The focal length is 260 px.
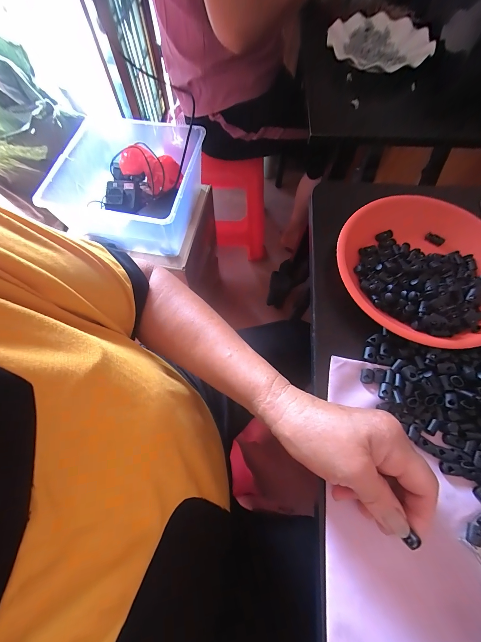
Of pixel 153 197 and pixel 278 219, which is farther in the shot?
pixel 278 219

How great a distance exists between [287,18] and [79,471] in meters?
0.76

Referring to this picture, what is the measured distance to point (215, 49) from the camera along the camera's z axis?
1.807 ft

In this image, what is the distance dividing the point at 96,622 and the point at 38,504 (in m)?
0.07

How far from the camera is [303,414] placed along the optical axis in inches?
8.00

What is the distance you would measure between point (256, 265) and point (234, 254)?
135mm

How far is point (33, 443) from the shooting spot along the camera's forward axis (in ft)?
0.42

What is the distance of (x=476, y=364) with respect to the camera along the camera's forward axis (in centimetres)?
26.9

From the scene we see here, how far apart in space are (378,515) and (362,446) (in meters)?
0.06

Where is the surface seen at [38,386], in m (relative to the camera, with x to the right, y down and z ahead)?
(-0.110, 0.035, 0.132)

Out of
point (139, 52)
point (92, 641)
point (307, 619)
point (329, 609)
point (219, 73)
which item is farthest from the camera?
point (139, 52)

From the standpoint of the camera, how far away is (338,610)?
203mm

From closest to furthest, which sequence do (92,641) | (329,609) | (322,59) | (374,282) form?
1. (92,641)
2. (329,609)
3. (374,282)
4. (322,59)

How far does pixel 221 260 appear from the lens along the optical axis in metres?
1.14

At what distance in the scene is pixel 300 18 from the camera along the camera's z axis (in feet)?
1.93

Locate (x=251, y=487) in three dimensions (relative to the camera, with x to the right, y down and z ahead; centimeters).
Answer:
(3.2, 56.1, 86.7)

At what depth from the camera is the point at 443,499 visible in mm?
234

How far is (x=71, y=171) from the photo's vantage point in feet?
1.85

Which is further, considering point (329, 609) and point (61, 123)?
point (61, 123)

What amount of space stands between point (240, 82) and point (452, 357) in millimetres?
703

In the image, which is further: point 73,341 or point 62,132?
point 62,132

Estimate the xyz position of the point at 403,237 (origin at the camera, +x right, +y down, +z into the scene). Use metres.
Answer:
(0.208, -0.108, 0.342)

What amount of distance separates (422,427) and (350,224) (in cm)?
23.2
